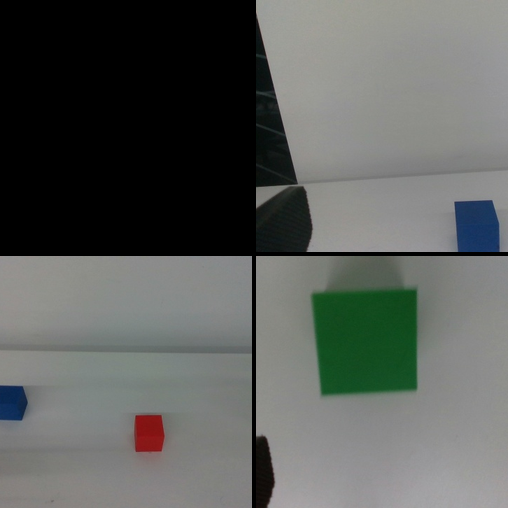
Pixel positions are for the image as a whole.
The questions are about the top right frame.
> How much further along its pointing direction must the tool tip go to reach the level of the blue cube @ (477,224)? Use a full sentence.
Only counting the approach direction, the blue cube @ (477,224) is forward of the fingertip plane by 0.20 meters.
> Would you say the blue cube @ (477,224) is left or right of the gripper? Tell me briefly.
The blue cube @ (477,224) lies to the gripper's right.
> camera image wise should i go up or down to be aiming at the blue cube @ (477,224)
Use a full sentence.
As shown by the wrist cam, the gripper reaches the blue cube @ (477,224) in aim by moving down.
